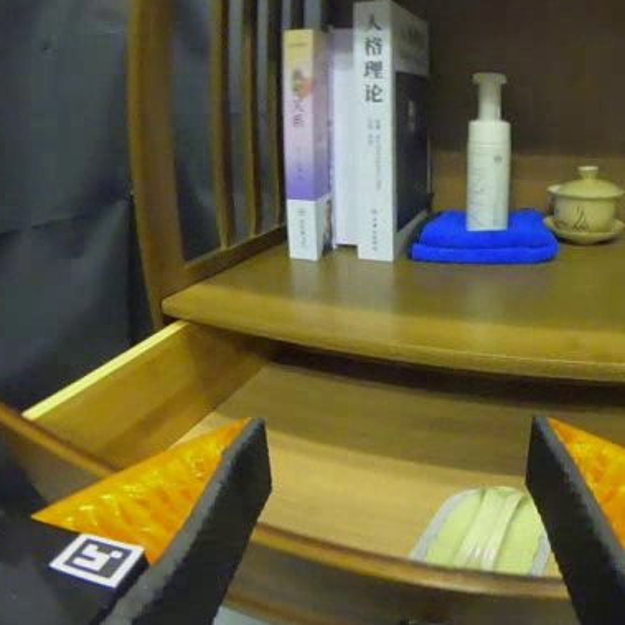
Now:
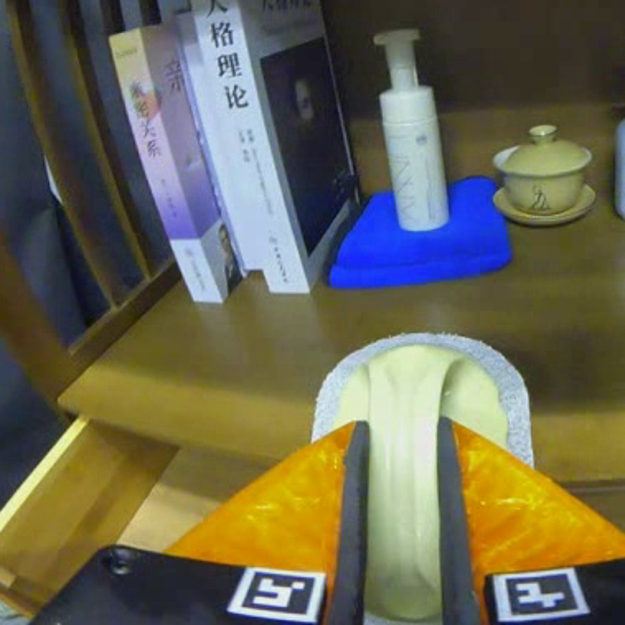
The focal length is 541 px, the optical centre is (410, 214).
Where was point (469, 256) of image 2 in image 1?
[524, 247]
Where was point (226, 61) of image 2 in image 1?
[372, 66]
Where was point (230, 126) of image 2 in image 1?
[362, 115]
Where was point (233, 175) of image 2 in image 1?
[353, 156]
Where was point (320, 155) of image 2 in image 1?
[414, 162]
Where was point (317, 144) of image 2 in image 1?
[414, 153]
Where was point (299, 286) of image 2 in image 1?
[384, 254]
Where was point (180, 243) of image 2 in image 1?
[297, 203]
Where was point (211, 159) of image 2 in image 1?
[334, 145]
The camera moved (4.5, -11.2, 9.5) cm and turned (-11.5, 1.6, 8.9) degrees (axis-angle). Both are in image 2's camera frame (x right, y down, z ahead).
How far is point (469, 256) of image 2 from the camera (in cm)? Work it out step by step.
Match in image 1: (524, 247)
Lens distortion: small
Without the rotation = (524, 247) rotated by (11.5, -1.6, -8.9) degrees = (505, 121)
Disparity in y = 121 - 256 = -135 px
Pixels from centre = 121 - 214 = -93 px
Depth = (focal length × move down - pixels from centre × move ahead) / disparity = (541 × (-11.2) - (-93) × 9.5) / (-135) = (-6059.2 - (-883.5)) / (-135) = -5175.7 / (-135) = 38.3 cm
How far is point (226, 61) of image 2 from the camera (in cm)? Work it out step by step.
Match in image 1: (372, 66)
Lens distortion: too large to triangulate
Estimated depth ≈ 32.6 cm
